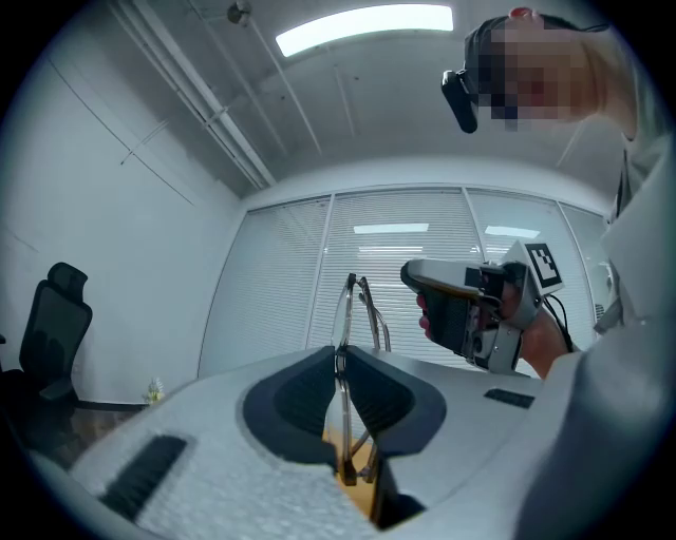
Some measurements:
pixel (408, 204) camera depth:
113.2 cm
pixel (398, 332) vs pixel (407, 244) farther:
pixel (407, 244)
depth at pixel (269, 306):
111.3 cm
